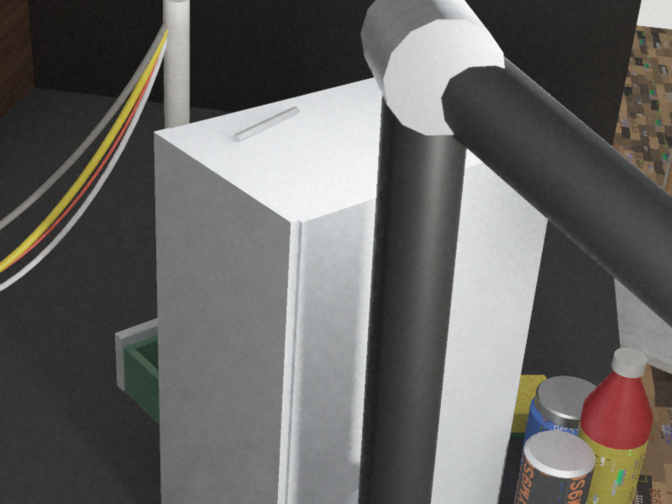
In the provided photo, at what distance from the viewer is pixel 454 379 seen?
0.984 m

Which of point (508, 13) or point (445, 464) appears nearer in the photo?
point (445, 464)

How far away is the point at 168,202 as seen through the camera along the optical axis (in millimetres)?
903

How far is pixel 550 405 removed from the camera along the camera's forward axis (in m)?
1.143

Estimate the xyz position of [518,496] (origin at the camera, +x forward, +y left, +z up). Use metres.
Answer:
(1.074, -0.172, -0.230)

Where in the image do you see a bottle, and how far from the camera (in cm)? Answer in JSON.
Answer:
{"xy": [617, 428], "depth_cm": 105.1}

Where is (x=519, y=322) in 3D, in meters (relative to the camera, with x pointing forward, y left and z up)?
(1.012, -0.163, -0.062)

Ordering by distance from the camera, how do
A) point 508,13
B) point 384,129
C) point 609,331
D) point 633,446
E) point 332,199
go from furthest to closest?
point 508,13 → point 609,331 → point 633,446 → point 332,199 → point 384,129

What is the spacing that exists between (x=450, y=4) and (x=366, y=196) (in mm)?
215

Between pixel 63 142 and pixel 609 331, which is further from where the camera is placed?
pixel 63 142

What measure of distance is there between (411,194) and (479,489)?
50.5cm

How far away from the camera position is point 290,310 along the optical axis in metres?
0.813

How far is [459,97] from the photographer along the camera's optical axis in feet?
2.046

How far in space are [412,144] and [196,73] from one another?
1370 mm

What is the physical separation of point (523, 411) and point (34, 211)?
78.9 cm

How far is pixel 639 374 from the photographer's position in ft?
3.418

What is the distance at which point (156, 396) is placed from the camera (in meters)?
1.078

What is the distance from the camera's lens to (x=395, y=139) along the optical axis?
66.1 centimetres
